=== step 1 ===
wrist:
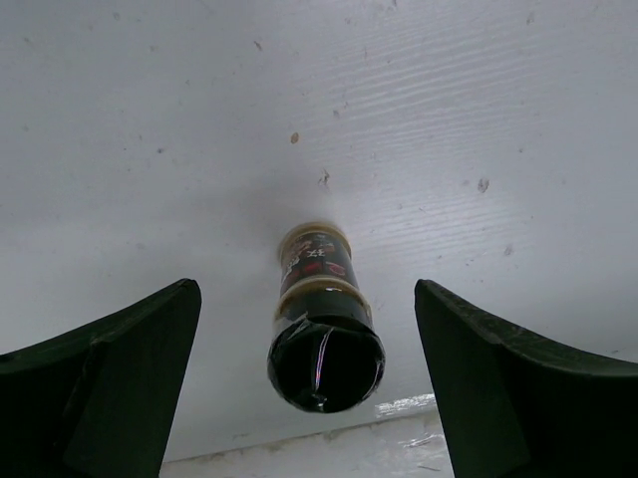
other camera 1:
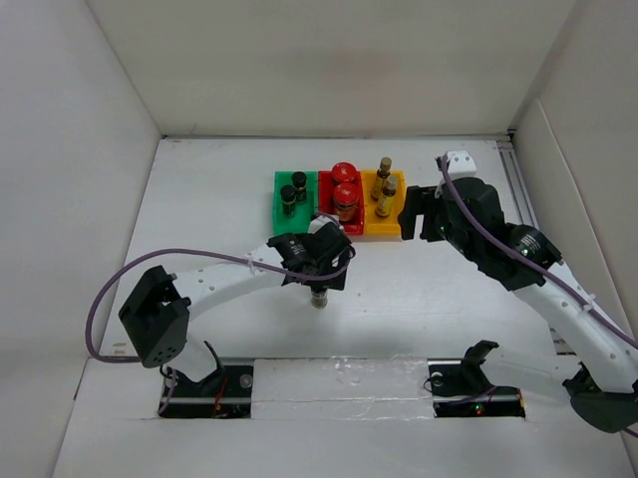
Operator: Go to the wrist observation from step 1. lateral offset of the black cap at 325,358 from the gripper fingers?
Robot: right: 0.007 m
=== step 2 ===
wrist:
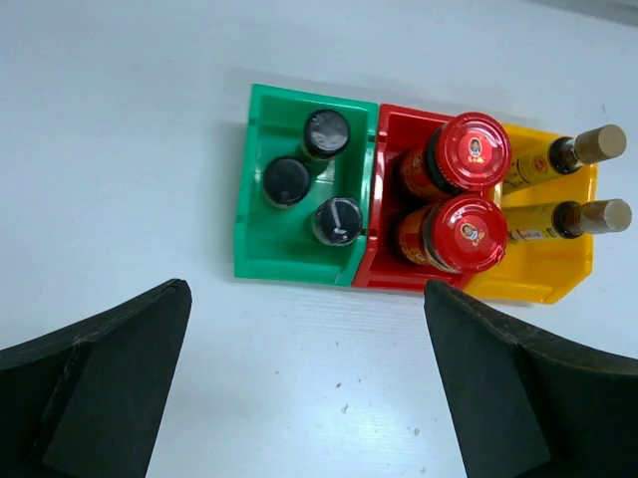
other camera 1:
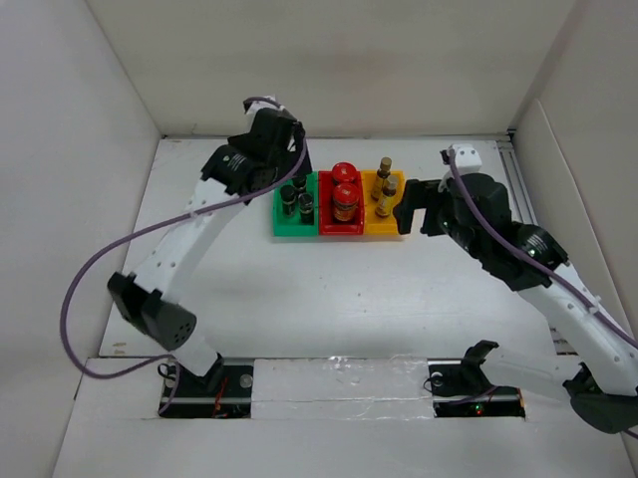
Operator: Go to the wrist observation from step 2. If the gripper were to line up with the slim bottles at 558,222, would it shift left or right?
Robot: right
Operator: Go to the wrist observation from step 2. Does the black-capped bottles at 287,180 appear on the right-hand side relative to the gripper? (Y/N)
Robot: N
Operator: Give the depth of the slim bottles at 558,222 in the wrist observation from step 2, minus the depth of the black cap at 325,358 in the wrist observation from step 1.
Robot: 0.229 m
